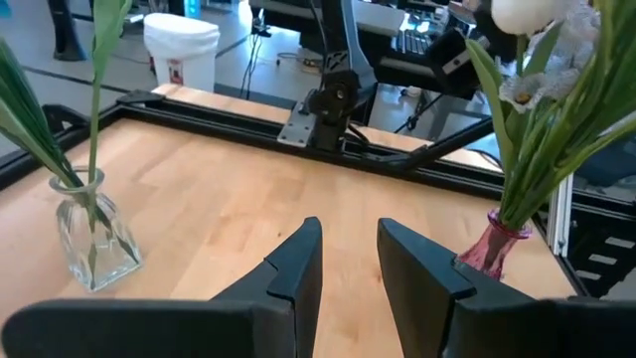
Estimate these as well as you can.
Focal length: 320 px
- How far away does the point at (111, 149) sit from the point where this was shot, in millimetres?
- about 500 mm
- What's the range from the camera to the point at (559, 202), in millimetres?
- about 487 mm
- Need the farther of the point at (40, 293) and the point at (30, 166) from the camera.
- the point at (30, 166)
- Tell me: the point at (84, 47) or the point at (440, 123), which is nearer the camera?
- the point at (440, 123)
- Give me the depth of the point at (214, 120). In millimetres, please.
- about 607 mm
